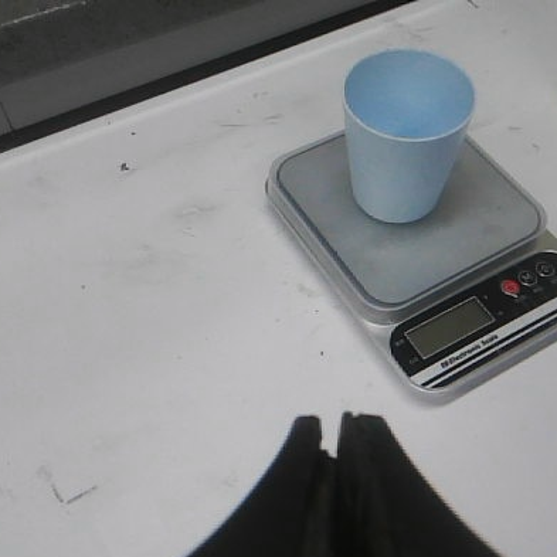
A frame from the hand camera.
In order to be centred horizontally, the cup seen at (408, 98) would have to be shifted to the left.
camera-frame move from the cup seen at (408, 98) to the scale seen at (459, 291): 3.3cm right, 11.7cm down and 0.9cm forward
